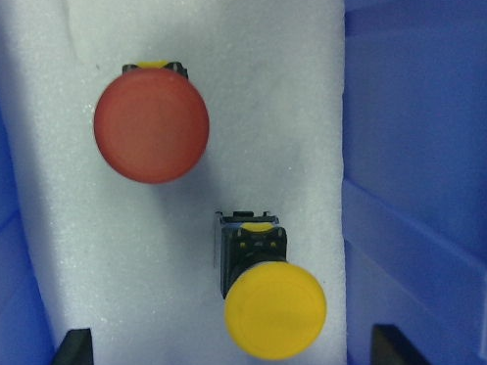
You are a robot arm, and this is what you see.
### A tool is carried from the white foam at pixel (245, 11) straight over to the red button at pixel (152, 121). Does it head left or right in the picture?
Left

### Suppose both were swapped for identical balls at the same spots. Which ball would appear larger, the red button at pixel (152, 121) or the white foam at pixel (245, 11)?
The red button

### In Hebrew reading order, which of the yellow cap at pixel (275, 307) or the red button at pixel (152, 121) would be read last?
The red button

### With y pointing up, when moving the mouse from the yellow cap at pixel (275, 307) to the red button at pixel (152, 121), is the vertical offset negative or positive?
Positive

